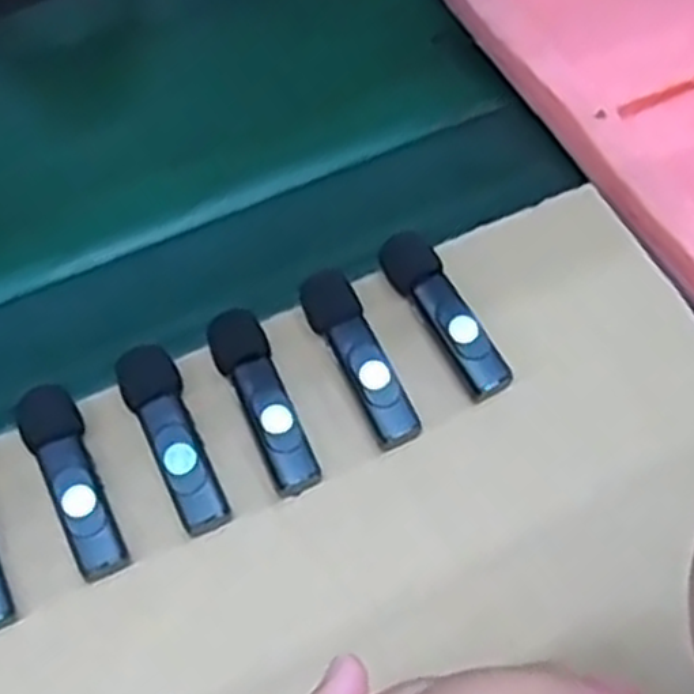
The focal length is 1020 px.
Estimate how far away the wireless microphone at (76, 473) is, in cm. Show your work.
Opposite edges: (34, 387), (114, 572)
Physical size across the line of sight ≈ 6.5 cm
Apparent size = sqrt((114 - 34)^2 + (572 - 387)^2) = 202 px
Distance from the camera = focal length * physical size / apparent size = 1020 * 6.5 / 202 = 32.8 cm
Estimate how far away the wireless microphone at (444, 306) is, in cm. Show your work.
Opposite edges: (392, 235), (495, 394)
Physical size across the line of sight ≈ 6.7 cm
Apparent size = sqrt((495 - 392)^2 + (394 - 235)^2) = 189 px
Distance from the camera = focal length * physical size / apparent size = 1020 * 6.7 / 189 = 36.2 cm
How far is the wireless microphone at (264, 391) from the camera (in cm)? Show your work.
Opposite edges: (222, 313), (308, 488)
Physical size across the line of sight ≈ 6.5 cm
Apparent size = sqrt((308 - 222)^2 + (488 - 313)^2) = 195 px
Distance from the camera = focal length * physical size / apparent size = 1020 * 6.5 / 195 = 34.0 cm
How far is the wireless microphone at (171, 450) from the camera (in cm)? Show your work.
Opposite edges: (136, 347), (209, 531)
Physical size across the line of sight ≈ 6.5 cm
Apparent size = sqrt((209 - 136)^2 + (531 - 347)^2) = 198 px
Distance from the camera = focal length * physical size / apparent size = 1020 * 6.5 / 198 = 33.5 cm
